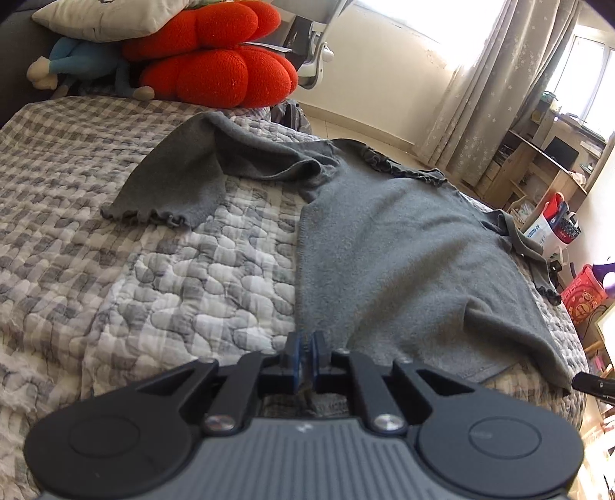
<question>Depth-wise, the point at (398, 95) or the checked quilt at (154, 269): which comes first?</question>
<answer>The checked quilt at (154, 269).</answer>
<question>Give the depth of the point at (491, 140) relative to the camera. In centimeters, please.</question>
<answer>185.6 centimeters.</answer>
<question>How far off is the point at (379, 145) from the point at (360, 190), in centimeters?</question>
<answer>203.5 centimeters.</answer>
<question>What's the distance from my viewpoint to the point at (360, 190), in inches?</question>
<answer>13.6 inches.</answer>
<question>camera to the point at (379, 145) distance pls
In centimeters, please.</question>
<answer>209.0 centimeters.</answer>
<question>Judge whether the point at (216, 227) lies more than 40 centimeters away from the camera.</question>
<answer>No.</answer>
